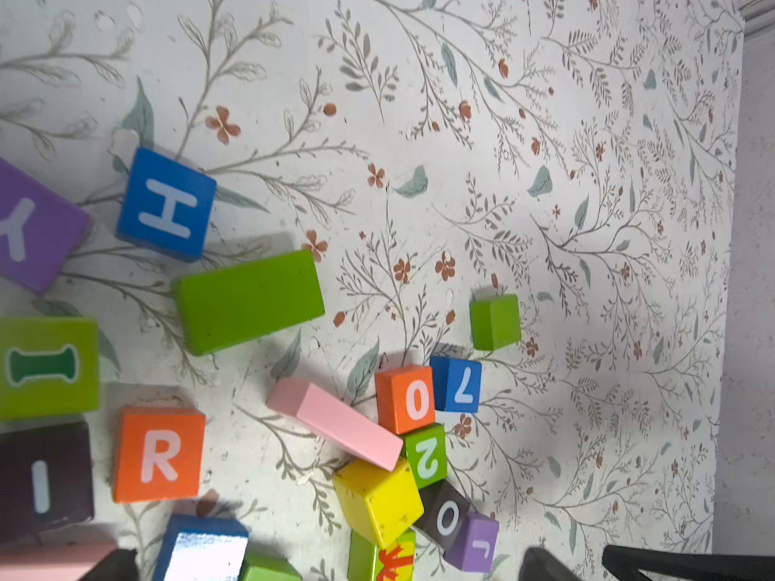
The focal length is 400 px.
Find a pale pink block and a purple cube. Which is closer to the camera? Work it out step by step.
Pale pink block: at (300, 398), depth ≈ 16.4 cm
Purple cube: at (471, 553), depth ≈ 23.8 cm
Compare the depths: 16.4 < 23.8
Closer: pale pink block
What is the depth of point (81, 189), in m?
0.145
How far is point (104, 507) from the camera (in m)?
0.147
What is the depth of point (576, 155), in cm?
32.5
